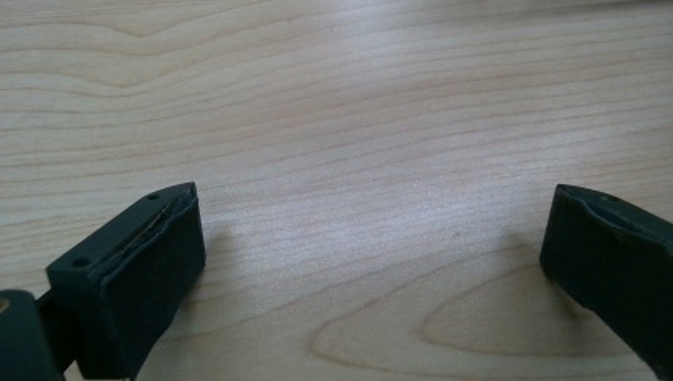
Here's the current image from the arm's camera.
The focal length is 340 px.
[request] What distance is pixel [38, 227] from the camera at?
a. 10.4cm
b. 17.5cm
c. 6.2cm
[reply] a.
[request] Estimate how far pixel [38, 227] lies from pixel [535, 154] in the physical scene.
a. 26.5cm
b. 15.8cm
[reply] b.
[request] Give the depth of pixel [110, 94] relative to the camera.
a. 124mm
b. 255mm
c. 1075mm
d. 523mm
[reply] a.
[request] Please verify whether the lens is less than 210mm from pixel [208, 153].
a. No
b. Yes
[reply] b.
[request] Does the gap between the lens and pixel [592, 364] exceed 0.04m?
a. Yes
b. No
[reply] a.
